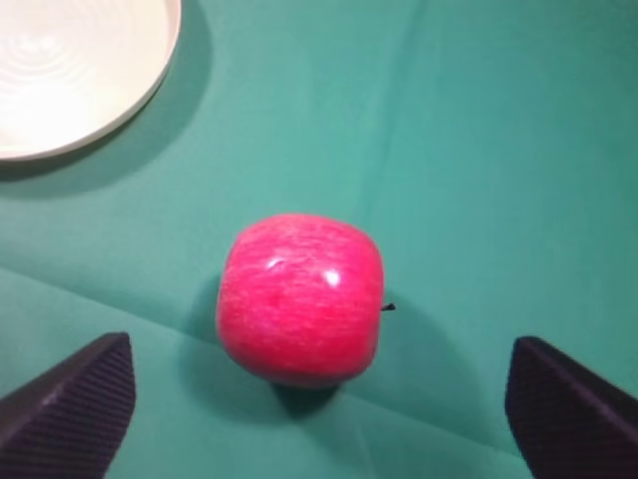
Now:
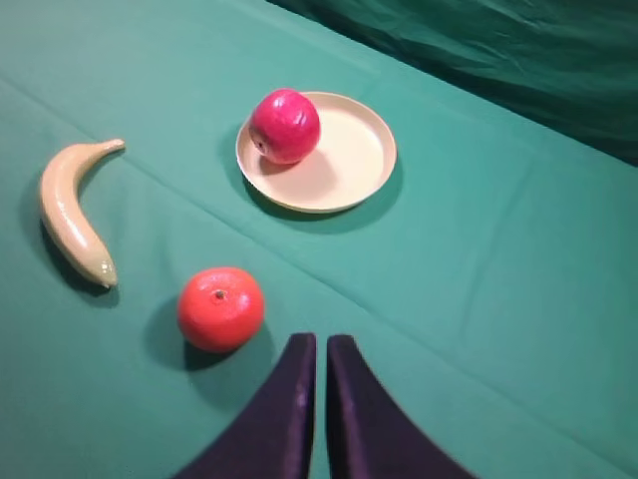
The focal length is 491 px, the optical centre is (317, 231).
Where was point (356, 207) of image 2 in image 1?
[128, 126]
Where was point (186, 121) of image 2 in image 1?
out of view
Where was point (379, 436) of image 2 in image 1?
on the gripper
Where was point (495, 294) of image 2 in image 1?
[399, 238]
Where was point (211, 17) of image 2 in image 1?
out of view
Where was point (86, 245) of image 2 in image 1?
out of view
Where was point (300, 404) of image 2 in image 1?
on the gripper
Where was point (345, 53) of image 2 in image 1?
out of view
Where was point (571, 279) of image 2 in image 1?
[523, 176]
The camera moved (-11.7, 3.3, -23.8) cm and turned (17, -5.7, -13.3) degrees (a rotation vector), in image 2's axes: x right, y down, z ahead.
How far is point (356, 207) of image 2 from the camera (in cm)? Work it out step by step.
Match in image 1: (128, 126)
Lens distortion: small
Corrected for the turn = (128, 126) rotated by (-17, 5.7, 13.3) degrees = (198, 240)
Disparity in x = 198 − 356 = -158 px
Pixels from centre = 198 − 317 = -119 px
Depth = (focal length × move right − pixels from centre × move ahead) ÷ disparity = (491 × (-11.7) − (-119) × (-23.8)) ÷ (-158) = (-5744.7 − 2832.2) ÷ (-158) = -8576.9 ÷ (-158) = 54.3 cm
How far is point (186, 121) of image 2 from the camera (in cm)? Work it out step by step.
Match in image 1: out of view, so can't triangulate
Estimated depth ≈ 60.7 cm
